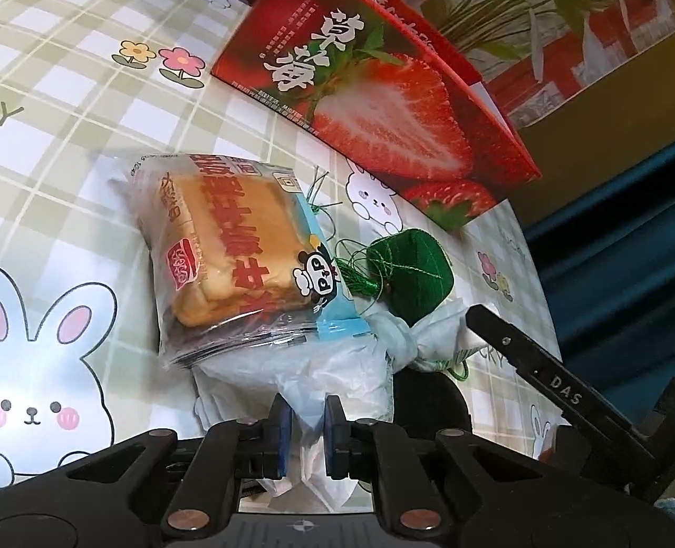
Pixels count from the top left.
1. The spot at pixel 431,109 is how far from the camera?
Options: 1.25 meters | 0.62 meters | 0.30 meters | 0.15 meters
0.30 meters
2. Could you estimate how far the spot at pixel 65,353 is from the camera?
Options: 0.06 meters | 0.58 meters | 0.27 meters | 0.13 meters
0.13 meters
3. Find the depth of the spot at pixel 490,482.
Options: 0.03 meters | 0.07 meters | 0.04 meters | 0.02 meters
0.07 meters
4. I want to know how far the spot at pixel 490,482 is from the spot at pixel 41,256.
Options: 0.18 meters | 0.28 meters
0.18 meters
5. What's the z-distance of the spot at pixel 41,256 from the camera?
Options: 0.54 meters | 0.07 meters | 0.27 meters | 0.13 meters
0.13 meters
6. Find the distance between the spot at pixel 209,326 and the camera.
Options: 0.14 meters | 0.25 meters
0.14 meters
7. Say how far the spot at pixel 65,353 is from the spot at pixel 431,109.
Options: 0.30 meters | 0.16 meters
0.30 meters
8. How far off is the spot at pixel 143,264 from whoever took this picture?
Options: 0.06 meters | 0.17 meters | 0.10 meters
0.17 meters
